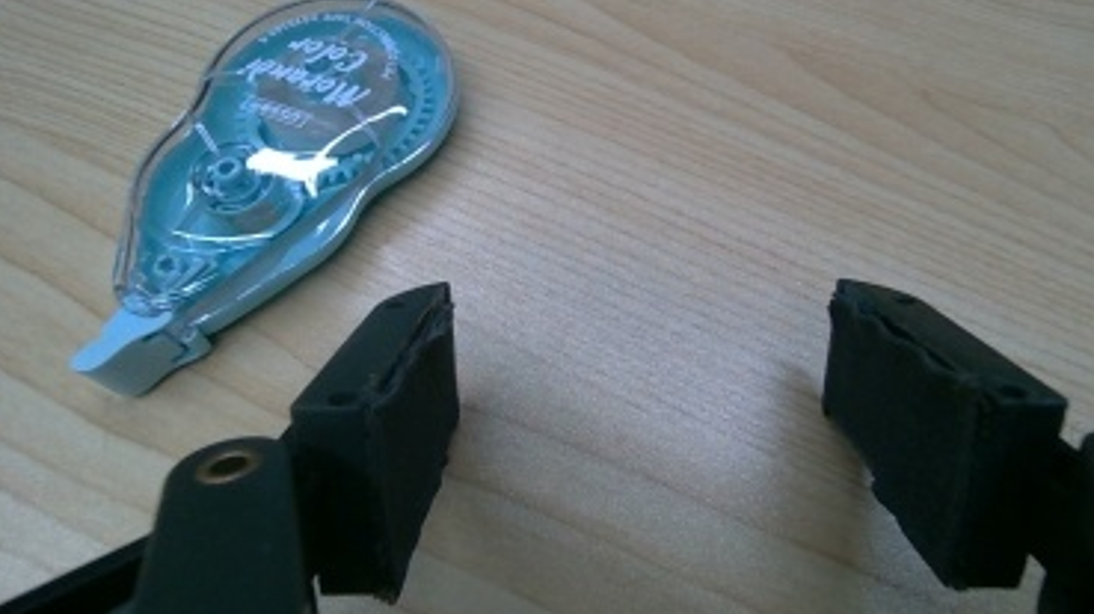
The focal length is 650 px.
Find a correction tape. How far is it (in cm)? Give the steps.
Position in the image: (292, 131)
Endpoints: (71, 356), (413, 15)
Size in the image = √((413 - 71)² + (356 - 15)²) = 483 px
Physical size ≈ 9.3 cm
Depth = focal length · physical size / size in the image = 650 · 9.3 / 483 = 12.5 cm
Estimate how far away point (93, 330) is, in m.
0.116
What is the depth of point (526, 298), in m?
0.120
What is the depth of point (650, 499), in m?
0.101
